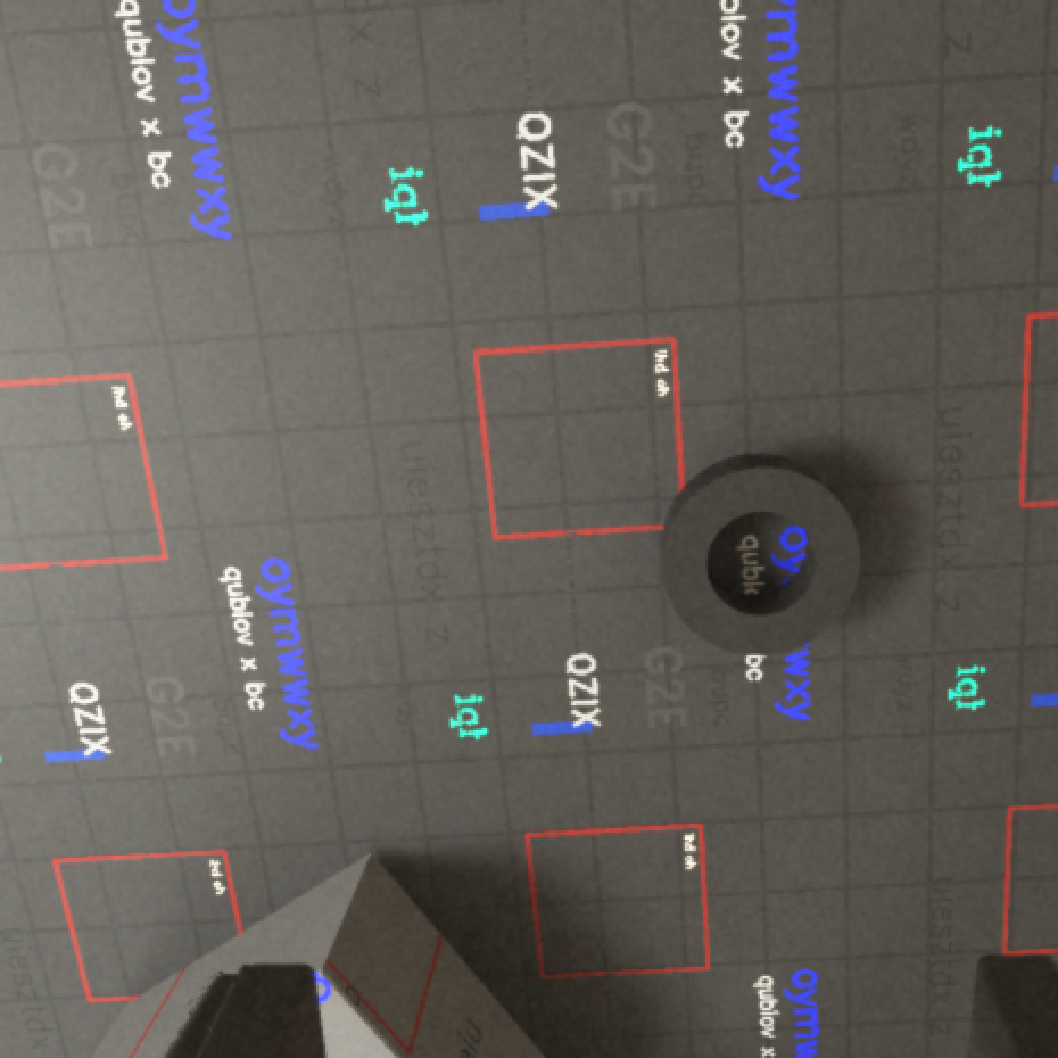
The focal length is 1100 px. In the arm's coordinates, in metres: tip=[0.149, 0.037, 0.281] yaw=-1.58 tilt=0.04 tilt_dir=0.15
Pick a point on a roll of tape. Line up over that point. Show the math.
Roll of tape: at (774, 608)
Spot straight below the gripper: (643, 482)
Gap right in the picture ≈ 0.038 m
Gap up in the picture ≈ -0.036 m
Picture right, in the arm's axes = (cos(yaw), sin(yaw)) = (cos(-1.58), sin(-1.58)) = (-0.009, -1.000)
Picture up, in the arm's axes = (-sin(yaw), cos(yaw)) = (1.000, -0.009)
Move = gap right * picture right + gap up * picture up = 0.038 * (-0.009, -1.000) + (-0.036) * (1.000, -0.009) = (-0.036, -0.038) m
New position = tip + move = (0.149, 0.037) + (-0.036, -0.038) = (0.113, -0.001) m
Length of the move = sqrt((-0.036)^2 + (-0.038)^2) = 0.052 m
Already lined up (within 0.02 m)? 0.052 >= 0.02, so no
